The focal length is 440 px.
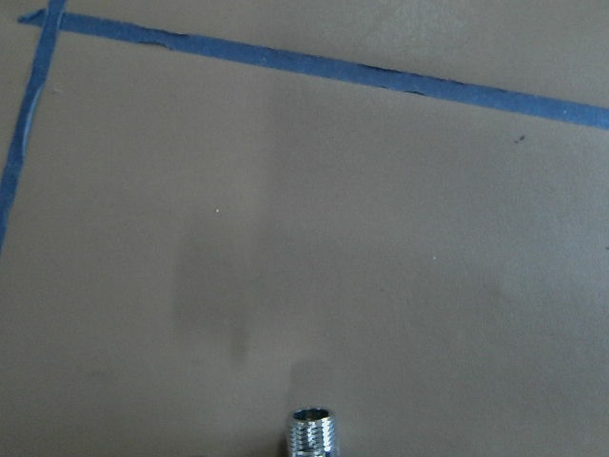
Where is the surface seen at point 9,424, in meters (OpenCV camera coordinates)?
(-0.145, 0.097, 0.215)

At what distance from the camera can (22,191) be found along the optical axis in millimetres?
221

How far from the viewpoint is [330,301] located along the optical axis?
210mm

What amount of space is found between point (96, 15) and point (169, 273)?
13.8cm

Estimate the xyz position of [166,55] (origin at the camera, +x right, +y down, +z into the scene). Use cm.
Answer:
(-7.0, -8.6, 22.1)

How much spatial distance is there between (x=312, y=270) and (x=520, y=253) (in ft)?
0.320

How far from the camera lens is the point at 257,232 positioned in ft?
0.700

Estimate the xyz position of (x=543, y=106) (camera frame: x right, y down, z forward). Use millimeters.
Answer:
(113, -58, 209)

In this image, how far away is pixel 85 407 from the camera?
0.213m

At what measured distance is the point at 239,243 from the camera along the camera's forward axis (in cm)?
21.4

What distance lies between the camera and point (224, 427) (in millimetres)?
209

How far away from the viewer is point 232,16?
22.1 cm

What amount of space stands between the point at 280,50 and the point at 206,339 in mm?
146

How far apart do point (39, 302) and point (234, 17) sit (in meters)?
0.172

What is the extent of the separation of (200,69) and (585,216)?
0.199 metres

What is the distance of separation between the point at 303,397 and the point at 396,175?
11.4 centimetres

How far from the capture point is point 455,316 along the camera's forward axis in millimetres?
206

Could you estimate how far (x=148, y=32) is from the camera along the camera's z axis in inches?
8.77
